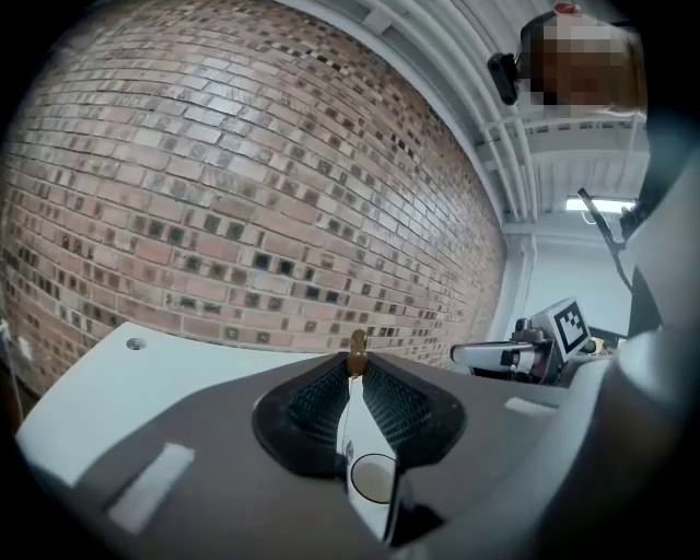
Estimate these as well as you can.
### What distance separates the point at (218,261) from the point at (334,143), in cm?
55.2 centimeters.

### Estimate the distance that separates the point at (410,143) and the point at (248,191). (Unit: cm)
81.4 centimeters.

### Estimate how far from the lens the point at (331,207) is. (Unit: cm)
54.2 centimeters.

